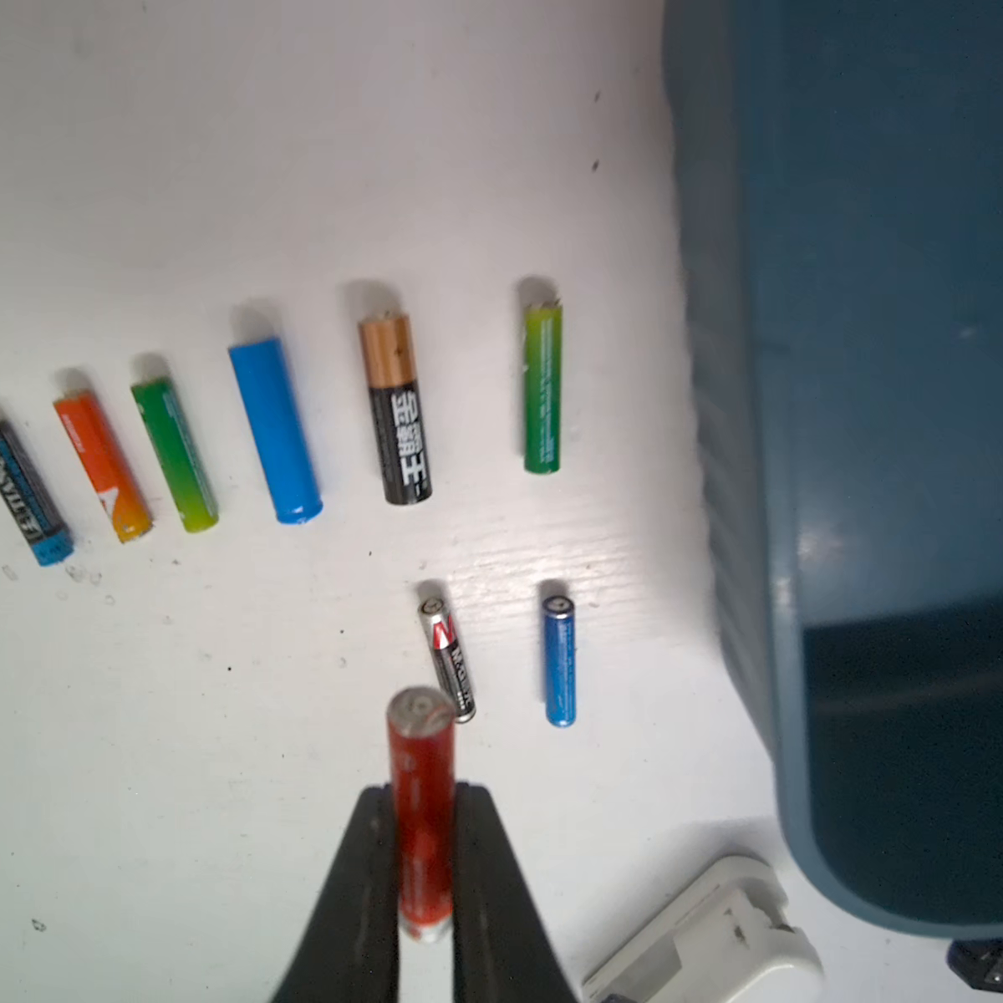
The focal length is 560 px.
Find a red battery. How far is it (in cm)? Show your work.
Position in the image: (422, 755)
Edge pixels: (422, 686), (422, 940)
Apparent size = 940 − 686 = 254 px
Physical size ≈ 3.9 cm
Depth = focal length × physical size ÷ apparent size = 560 × 3.9 ÷ 254 = 8.6 cm
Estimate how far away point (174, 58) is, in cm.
13.3
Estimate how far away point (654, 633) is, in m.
0.19
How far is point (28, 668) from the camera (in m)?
0.20
